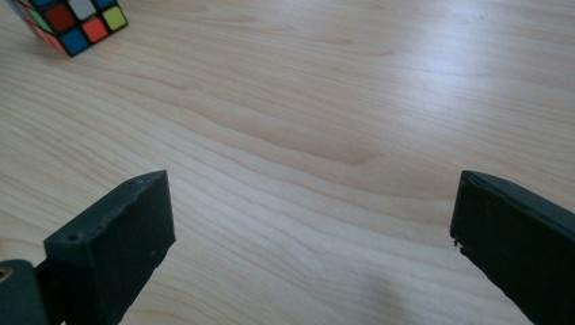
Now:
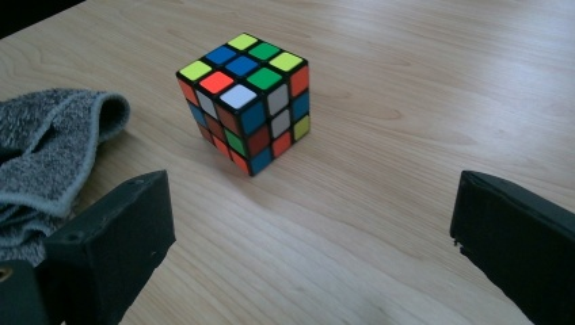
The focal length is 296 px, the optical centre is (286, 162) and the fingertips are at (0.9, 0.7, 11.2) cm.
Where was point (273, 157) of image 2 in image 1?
[90, 42]
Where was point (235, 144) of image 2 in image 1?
[35, 18]
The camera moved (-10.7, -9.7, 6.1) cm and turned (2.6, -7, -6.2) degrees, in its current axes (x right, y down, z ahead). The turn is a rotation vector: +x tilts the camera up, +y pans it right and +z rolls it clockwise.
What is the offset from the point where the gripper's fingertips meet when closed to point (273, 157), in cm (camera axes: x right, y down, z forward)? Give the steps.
Match in image 1: (90, 42)
Lens distortion: small
Without the rotation = (90, 42) rotated by (-2.6, 7, 6.2) degrees = (153, 48)
Shift in x = 153 - 273 = -120 px
Pixels from centre = 153 - 286 = -133 px
Depth = (focal length * move right - pixels from centre * move ahead) / shift = (296 * (-10.7) - (-133) * 6.1) / (-120) = (-3167.2 - (-811.3)) / (-120) = -2355.9 / (-120) = 19.6 cm
Right of the camera = (x - centre x) * depth / focal length = (273 - 286) * 19.6 / 296 = -0.9 cm
Down from the camera = (y - centre y) * depth / focal length = (157 - 162) * 19.6 / 296 = -0.3 cm
Offset = (right, down, depth) - fingertips = (-0.9, -0.3, 19.6) - (0.9, 0.7, 11.2) = (-1.8, -1.0, 8.4) cm
Between the fingers? no
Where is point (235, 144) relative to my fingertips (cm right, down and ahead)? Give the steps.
Match in image 1: (35, 18)
Lens distortion: small
Without the rotation = (35, 18) rotated by (-2.6, 7, 6.2) degrees = (110, 24)
Shift in x = 110 - 235 = -125 px
Pixels from centre = 110 - 286 = -176 px
Depth = (focal length * move right - pixels from centre * move ahead) / shift = (296 * (-10.7) - (-176) * 6.1) / (-125) = (-3167.2 - (-1073.6)) / (-125) = -2093.6 / (-125) = 16.7 cm
Right of the camera = (x - centre x) * depth / focal length = (235 - 286) * 16.7 / 296 = -2.9 cm
Down from the camera = (y - centre y) * depth / focal length = (144 - 162) * 16.7 / 296 = -1.0 cm
Offset = (right, down, depth) - fingertips = (-2.9, -1.0, 16.7) - (0.9, 0.7, 11.2) = (-3.8, -1.7, 5.5) cm
Between the fingers? no
